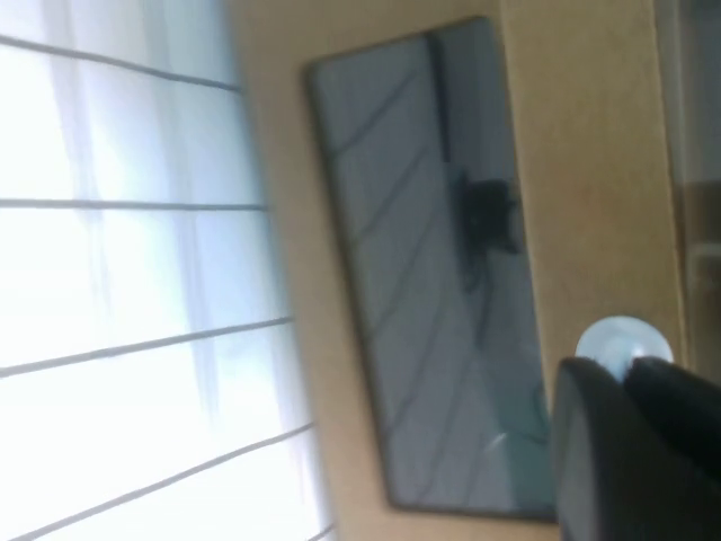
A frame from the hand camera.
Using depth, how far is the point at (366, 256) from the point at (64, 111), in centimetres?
12.1

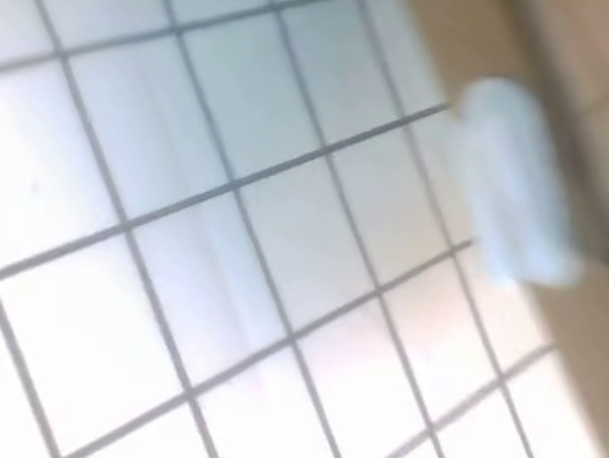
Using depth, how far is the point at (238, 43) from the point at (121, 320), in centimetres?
9.9

